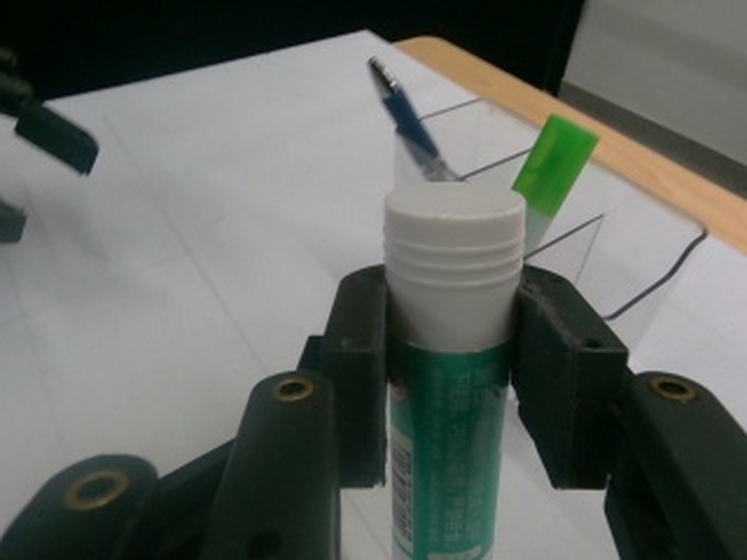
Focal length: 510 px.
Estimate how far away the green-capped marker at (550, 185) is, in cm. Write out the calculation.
Physical size ≈ 2.3 cm
Opposite edges: (522, 170), (567, 194)
Size in pixels = √((567 − 522)² + (194 − 170)²) = 51 px
Depth = focal length × physical size ÷ size in pixels = 510 × 2.3 ÷ 51 = 23.0 cm
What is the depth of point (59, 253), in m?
0.307
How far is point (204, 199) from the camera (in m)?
0.352
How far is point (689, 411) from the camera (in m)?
0.065
